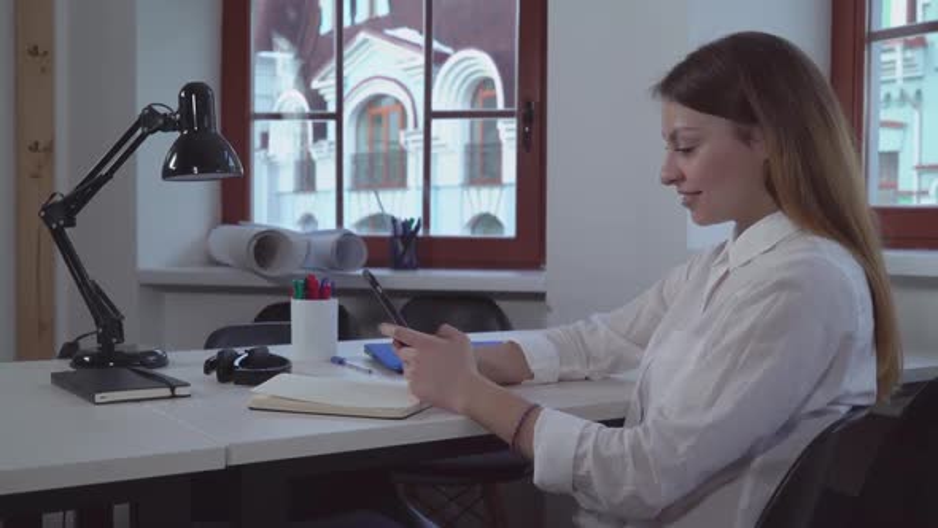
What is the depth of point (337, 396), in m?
1.352
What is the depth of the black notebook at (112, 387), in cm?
144.2
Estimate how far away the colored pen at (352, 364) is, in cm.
174.3
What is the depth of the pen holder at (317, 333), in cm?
179.2
